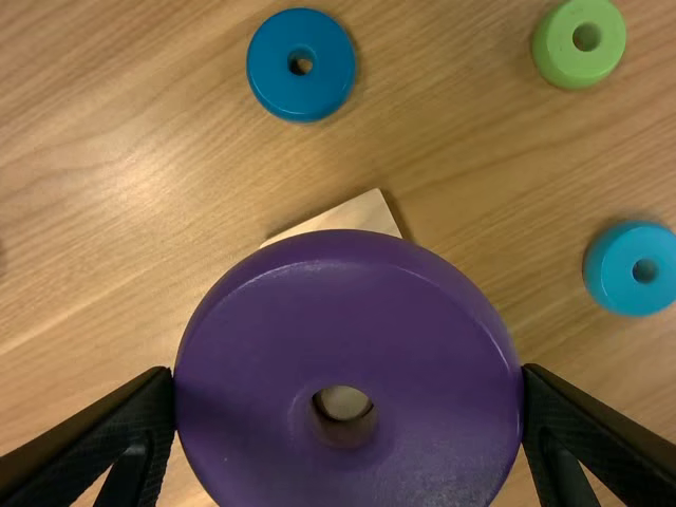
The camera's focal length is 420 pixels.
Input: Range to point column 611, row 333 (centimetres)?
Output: The camera sees point column 611, row 333 at a depth of 28.6 centimetres.
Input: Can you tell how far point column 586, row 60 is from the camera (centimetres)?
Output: The distance between the lens and point column 586, row 60 is 24.8 centimetres.
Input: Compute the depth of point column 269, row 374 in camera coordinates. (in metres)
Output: The camera sees point column 269, row 374 at a depth of 0.082 metres.
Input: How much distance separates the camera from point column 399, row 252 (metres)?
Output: The camera is separated from point column 399, row 252 by 0.080 metres.
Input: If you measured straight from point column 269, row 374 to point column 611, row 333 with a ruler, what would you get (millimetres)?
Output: The segment joining point column 269, row 374 and point column 611, row 333 has a length of 289 millimetres.
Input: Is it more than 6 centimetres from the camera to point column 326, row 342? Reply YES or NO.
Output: YES
